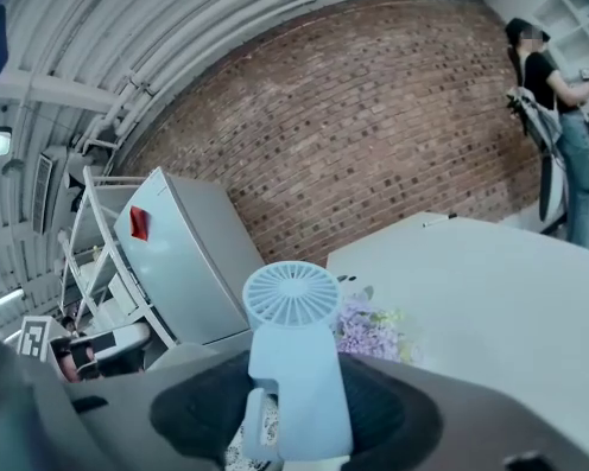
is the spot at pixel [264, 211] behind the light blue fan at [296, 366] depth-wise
Yep

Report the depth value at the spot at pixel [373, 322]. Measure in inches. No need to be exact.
9 inches

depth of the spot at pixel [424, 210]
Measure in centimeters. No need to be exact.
105 centimeters

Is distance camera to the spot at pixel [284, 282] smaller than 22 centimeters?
Yep

